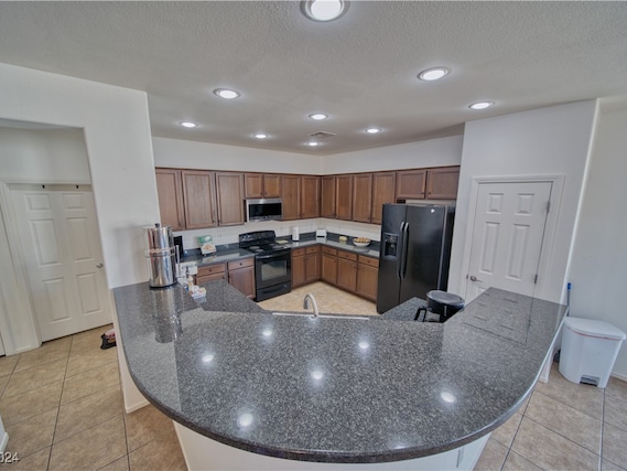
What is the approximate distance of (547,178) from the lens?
230 cm

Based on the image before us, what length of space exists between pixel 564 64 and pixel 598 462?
259 centimetres

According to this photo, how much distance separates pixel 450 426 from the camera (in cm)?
81

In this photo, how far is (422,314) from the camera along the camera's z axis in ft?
6.77

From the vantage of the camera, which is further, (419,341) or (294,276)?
(294,276)

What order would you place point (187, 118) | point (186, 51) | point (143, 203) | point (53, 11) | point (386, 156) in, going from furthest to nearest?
point (386, 156)
point (187, 118)
point (143, 203)
point (186, 51)
point (53, 11)

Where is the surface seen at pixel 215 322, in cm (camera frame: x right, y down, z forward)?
(-56, 49, 142)

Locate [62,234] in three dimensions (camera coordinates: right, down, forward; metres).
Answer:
(-3.04, -0.01, 3.00)

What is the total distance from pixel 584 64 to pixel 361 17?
1.42m

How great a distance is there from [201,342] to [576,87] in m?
2.93

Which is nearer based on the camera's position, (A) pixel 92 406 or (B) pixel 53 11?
(B) pixel 53 11

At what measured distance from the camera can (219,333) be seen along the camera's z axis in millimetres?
1306

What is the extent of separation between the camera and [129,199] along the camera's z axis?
1.89 metres

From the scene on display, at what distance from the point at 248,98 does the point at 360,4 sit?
125 centimetres

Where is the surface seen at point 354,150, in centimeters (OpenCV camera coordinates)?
(73, -153, 457)

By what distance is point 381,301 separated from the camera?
3.79 meters

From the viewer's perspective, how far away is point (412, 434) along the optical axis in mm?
774

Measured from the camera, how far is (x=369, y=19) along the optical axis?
107cm

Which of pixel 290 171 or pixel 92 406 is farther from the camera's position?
pixel 290 171

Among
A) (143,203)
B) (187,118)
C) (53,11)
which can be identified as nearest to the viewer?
(53,11)

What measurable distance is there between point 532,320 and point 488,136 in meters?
1.88

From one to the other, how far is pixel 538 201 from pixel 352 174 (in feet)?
8.60

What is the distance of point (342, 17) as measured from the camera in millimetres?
1053
